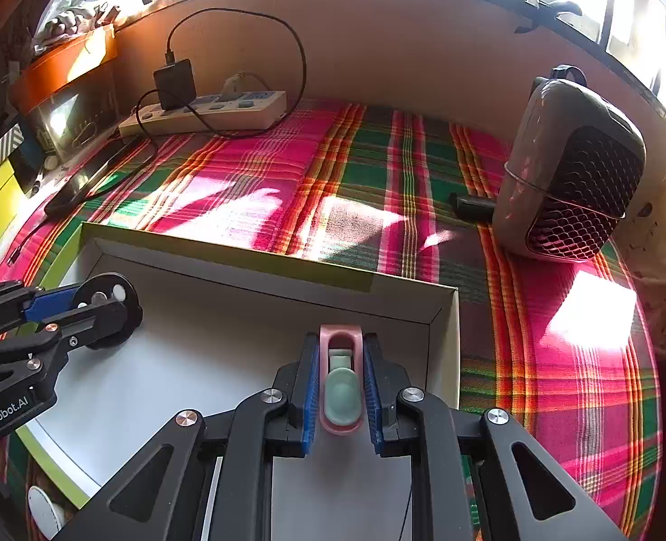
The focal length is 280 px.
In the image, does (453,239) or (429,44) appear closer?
(453,239)

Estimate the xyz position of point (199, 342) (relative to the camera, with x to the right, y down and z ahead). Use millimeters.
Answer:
(-70, 37, 130)

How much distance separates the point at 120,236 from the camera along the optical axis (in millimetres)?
139

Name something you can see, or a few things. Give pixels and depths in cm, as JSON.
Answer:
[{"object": "small heater", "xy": [567, 172], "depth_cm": 10.9}, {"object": "pale green insert", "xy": [340, 376], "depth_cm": 10.1}]

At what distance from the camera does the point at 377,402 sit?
0.075 m

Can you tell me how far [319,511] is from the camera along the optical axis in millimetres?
86

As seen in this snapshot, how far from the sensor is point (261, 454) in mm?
54

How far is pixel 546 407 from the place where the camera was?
0.110m

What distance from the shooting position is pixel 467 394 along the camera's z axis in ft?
0.390

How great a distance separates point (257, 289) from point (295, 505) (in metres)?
0.111

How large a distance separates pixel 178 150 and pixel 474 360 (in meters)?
0.331

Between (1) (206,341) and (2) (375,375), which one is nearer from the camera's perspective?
(2) (375,375)

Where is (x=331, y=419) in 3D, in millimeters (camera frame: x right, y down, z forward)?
(-1, 55, 92)

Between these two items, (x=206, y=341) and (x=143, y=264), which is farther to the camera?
(x=143, y=264)

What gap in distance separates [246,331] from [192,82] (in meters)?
0.356

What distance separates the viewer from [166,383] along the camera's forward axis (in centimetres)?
11.5

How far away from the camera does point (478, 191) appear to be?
22.3cm

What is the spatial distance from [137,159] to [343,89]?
28.7cm
